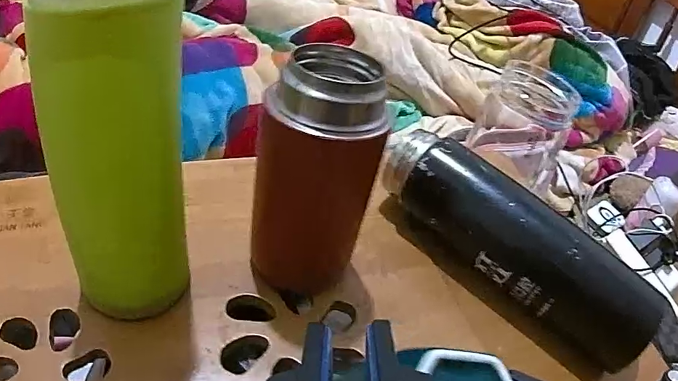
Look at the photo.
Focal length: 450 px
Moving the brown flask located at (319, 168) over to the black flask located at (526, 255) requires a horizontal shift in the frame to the right.
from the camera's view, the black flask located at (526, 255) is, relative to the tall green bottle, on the right.
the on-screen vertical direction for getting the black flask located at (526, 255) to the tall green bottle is up
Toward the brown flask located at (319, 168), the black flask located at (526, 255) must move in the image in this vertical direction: up.
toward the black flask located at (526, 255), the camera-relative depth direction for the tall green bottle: farther
